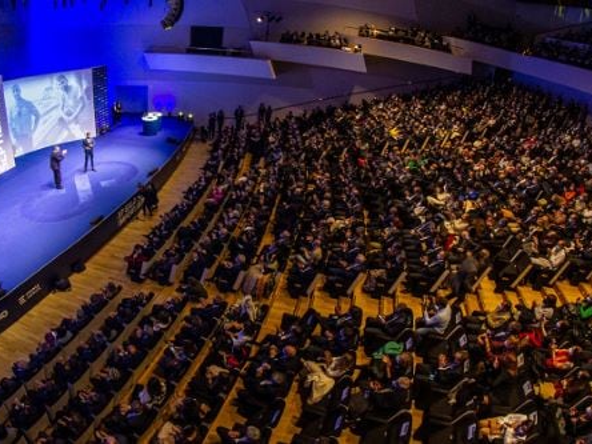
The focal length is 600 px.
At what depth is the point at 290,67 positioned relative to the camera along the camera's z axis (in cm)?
2478

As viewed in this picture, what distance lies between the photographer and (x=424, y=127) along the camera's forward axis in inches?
738

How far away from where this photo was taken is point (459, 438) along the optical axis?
684 centimetres

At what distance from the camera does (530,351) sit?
8.53 meters

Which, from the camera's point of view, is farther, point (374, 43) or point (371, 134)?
point (374, 43)

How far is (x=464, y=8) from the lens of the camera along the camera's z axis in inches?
980

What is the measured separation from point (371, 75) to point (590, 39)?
820 cm

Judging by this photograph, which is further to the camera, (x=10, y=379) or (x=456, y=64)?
(x=456, y=64)

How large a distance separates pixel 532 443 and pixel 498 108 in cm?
1531

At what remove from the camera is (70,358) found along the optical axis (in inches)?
333

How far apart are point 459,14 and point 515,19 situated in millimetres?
2278

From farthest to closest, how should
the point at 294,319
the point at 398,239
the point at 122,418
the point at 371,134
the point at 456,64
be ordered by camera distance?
1. the point at 456,64
2. the point at 371,134
3. the point at 398,239
4. the point at 294,319
5. the point at 122,418

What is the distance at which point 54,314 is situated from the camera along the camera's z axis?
10.4m

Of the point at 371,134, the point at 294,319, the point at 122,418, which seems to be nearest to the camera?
the point at 122,418

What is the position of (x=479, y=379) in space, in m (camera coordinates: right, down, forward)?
(2.38, 2.04, 7.86)

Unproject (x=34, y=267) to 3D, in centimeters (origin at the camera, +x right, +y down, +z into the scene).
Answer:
(-504, 87, 1149)

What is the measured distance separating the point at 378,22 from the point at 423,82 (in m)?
3.19

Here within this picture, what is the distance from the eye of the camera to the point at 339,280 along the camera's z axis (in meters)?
10.4

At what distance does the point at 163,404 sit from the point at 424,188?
847cm

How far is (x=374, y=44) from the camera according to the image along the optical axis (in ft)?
76.0

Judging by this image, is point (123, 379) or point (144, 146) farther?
point (144, 146)

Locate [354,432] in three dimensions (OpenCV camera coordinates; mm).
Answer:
(725, 2642, 7574)

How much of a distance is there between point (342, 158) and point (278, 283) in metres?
6.64
